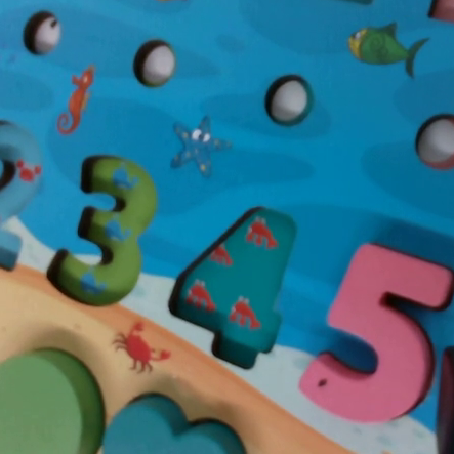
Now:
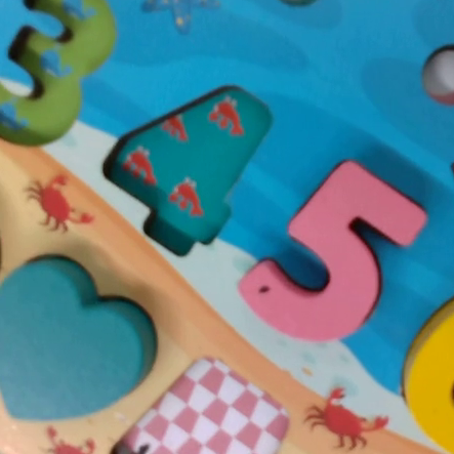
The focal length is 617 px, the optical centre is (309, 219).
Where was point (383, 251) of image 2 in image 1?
[426, 319]
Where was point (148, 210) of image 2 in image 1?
[212, 334]
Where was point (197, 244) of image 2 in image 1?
[260, 354]
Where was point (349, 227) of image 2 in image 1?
[382, 303]
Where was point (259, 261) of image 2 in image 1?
[317, 357]
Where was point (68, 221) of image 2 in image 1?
[151, 361]
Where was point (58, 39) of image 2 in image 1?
[114, 210]
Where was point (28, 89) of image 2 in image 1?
[99, 258]
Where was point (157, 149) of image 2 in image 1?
[210, 278]
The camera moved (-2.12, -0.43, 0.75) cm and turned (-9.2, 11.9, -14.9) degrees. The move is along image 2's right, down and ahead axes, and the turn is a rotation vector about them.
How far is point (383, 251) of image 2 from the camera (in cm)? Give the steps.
Same point in image 1: (426, 319)
Lens distortion: small
With the camera's turn undone = (426, 319) rotated by (9.2, -11.9, 14.9) degrees = (281, 229)
Disparity in x = 281 - 383 = -102 px
Pixels from centre = 281 - 309 = -28 px
Depth = (focal length * move right - pixels from centre * move ahead) / disparity = (617 * (-2.12) - (-28) * 0.75) / (-102) = (-1308.04 - (-21)) / (-102) = -1287.04 / (-102) = 12.6 cm
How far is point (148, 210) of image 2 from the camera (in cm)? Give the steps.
Same point in image 1: (212, 334)
Lens distortion: small
With the camera's turn undone = (212, 334) rotated by (9.2, -11.9, 14.9) degrees = (63, 191)
Disparity in x = 63 - 148 = -85 px
Pixels from centre = 63 - 309 = -246 px
Depth = (focal length * move right - pixels from centre * move ahead) / disparity = (617 * (-2.12) - (-246) * 0.75) / (-85) = (-1308.04 - (-184.5)) / (-85) = -1123.54 / (-85) = 13.2 cm
